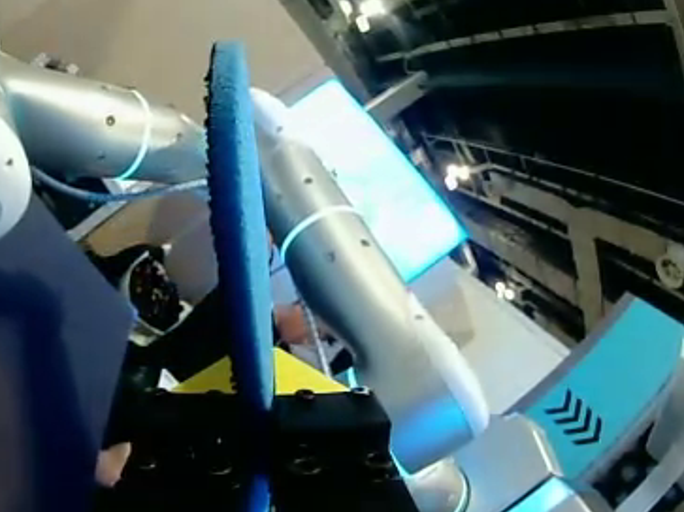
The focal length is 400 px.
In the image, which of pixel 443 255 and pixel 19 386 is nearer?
pixel 19 386

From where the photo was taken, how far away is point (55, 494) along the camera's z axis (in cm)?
38.8

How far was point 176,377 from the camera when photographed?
48.04 inches

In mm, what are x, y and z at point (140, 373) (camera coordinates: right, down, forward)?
(-644, 414, 1166)

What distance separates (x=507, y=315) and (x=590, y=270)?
4.350 m

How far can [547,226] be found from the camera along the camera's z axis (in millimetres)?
6654

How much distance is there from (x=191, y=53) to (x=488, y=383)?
2794mm

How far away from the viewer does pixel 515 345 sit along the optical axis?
2.697 meters

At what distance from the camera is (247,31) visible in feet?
6.389

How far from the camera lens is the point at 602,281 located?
5.860 metres

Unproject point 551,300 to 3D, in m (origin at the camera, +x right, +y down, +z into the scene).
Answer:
(4.376, 1.041, 7.477)

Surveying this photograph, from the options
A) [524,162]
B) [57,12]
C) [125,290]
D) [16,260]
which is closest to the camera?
[16,260]

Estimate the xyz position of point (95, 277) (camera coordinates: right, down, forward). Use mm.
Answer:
(-597, 71, 845)

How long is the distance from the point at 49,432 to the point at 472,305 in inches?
119.34

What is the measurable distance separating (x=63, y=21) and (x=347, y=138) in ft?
6.226

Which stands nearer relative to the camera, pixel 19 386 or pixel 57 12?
pixel 19 386

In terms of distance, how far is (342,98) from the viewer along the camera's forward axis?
6.141ft

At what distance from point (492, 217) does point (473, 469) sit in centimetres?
810.0

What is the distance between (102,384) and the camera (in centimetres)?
65.7

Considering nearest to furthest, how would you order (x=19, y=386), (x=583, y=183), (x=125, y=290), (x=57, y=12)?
(x=19, y=386), (x=125, y=290), (x=57, y=12), (x=583, y=183)

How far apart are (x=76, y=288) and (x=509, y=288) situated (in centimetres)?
867.7

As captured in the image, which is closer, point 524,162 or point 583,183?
point 583,183

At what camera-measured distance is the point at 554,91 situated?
4.689m
